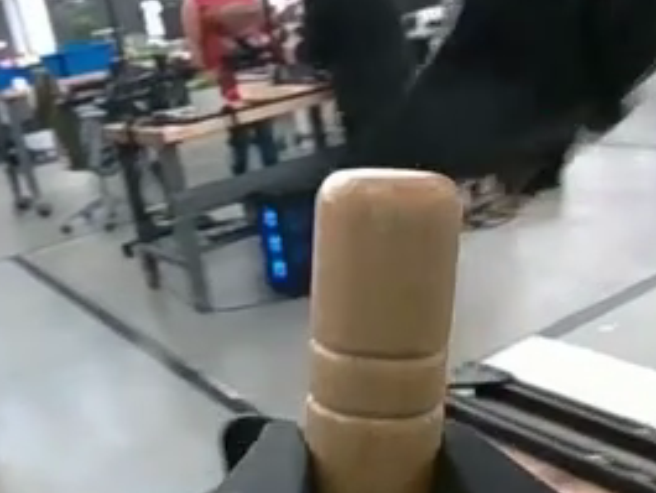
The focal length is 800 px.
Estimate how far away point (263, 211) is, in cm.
340.5
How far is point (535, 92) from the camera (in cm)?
24.4
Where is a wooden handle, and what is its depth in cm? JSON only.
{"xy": [387, 231], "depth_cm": 8.5}
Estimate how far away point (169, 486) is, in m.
2.40
